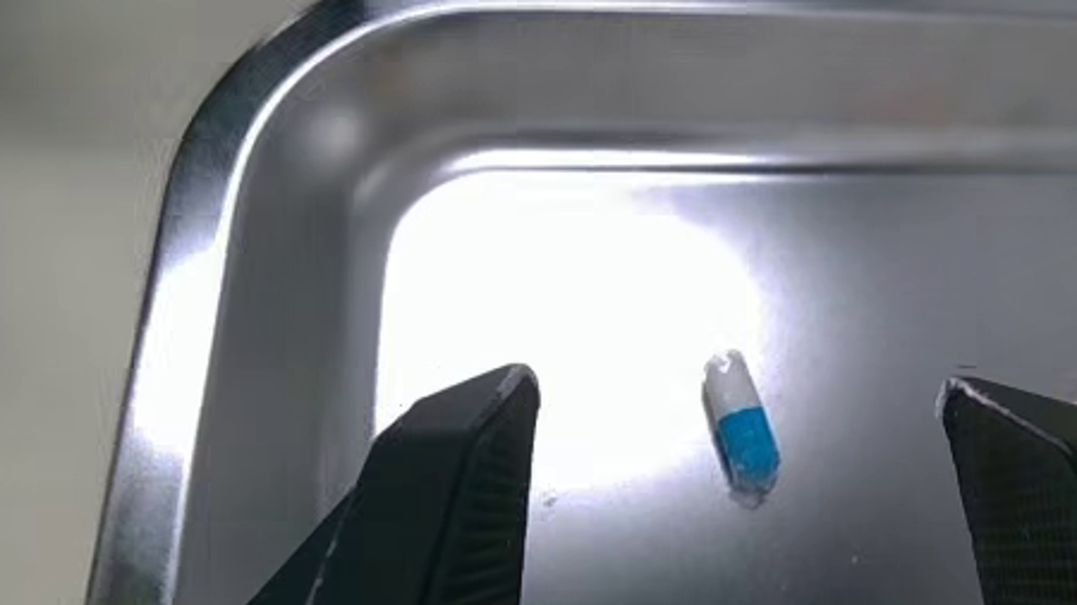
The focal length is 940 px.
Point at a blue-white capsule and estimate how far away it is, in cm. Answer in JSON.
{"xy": [743, 426], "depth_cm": 15.1}
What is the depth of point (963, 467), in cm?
10.7
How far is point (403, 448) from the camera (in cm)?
7.9
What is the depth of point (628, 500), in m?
0.148
